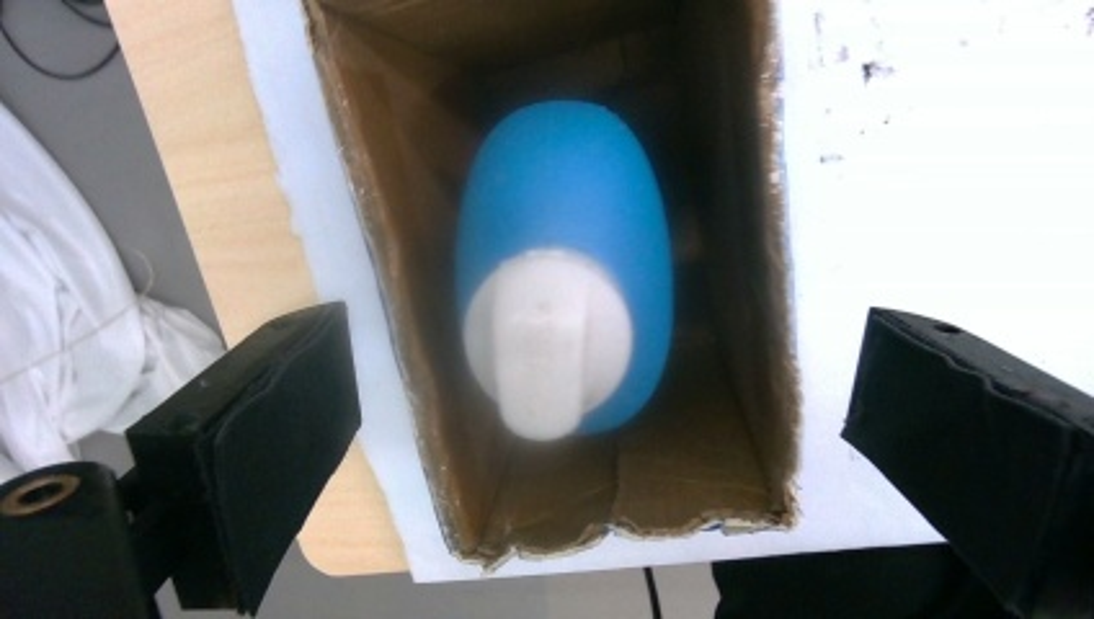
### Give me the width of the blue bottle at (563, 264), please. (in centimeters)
5 cm

